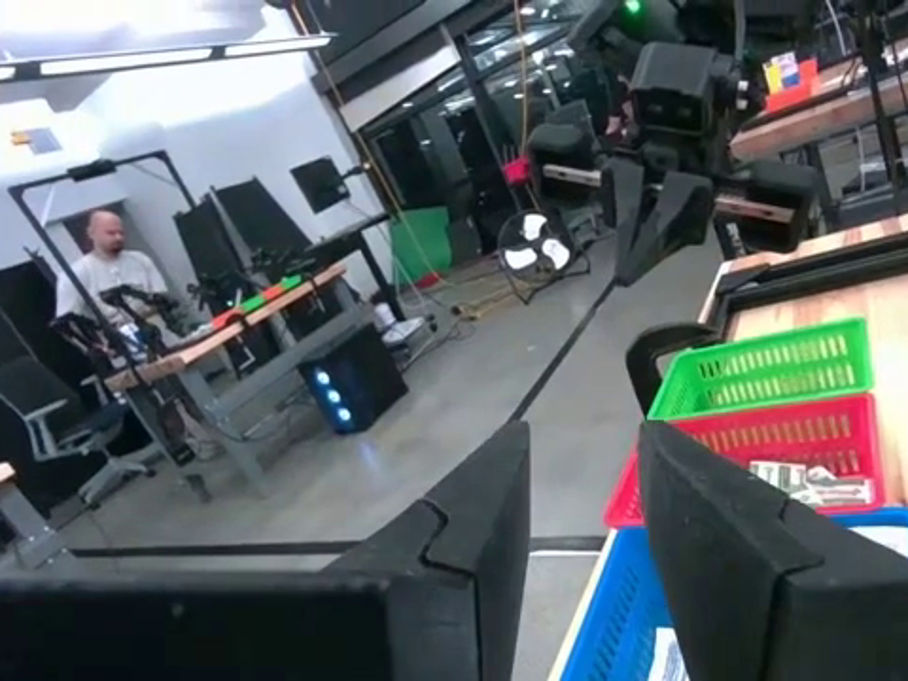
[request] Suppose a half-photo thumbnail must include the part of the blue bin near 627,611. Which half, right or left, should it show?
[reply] right
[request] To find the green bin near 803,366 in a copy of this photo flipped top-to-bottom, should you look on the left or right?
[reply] right
